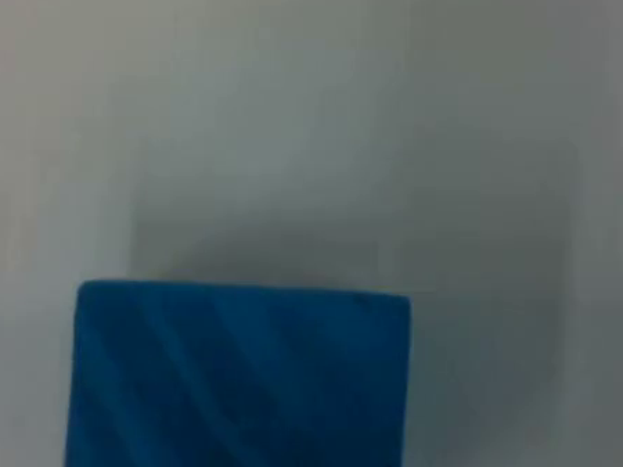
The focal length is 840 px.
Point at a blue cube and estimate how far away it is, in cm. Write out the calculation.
Pixel: (236, 446)
Edges: (65, 446), (401, 462)
Span in pixels = sqrt((401 - 65)^2 + (462 - 446)^2) = 336 px
Real span ≈ 4.8 cm
Distance = focal length * real span / span in pixels = 840 * 4.8 / 336 = 12.0 cm
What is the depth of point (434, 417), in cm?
17.4
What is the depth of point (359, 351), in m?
0.12
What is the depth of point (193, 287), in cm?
12.4
